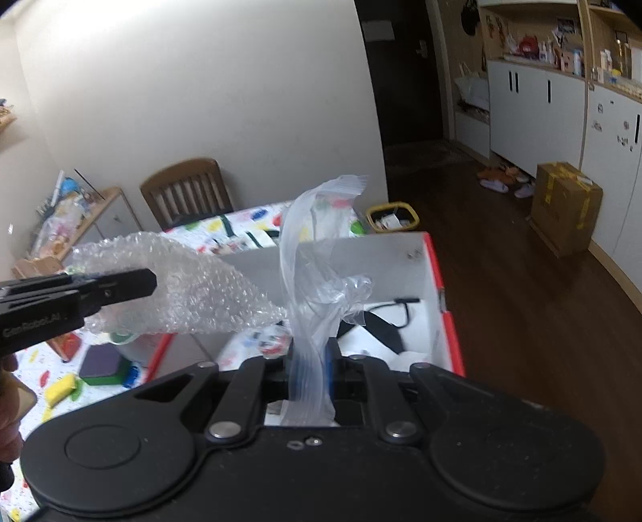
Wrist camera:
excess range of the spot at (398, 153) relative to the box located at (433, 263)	2266 millimeters
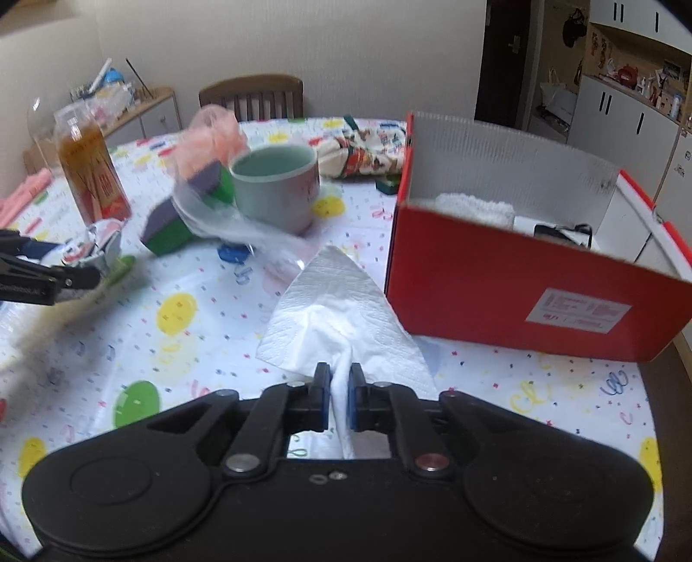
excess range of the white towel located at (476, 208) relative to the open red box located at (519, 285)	137 millimeters
